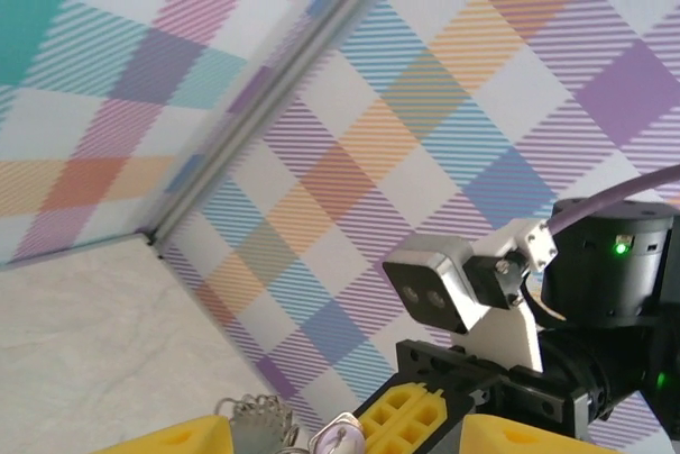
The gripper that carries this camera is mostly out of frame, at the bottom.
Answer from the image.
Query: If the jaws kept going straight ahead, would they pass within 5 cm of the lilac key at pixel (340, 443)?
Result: No
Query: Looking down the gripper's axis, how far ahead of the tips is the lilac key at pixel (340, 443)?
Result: 2.5 in
